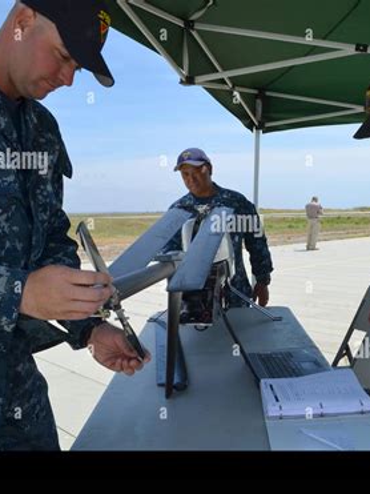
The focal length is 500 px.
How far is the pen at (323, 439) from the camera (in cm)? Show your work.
Edges: (303, 429), (341, 450)
Real span parallel to the image plane ≈ 8.9 cm
Span in pixels = √((341 − 303)² + (450 − 429)²) = 43 px
Depth = focal length × real span / span in pixels = 500 × 8.9 / 43 = 103.5 cm
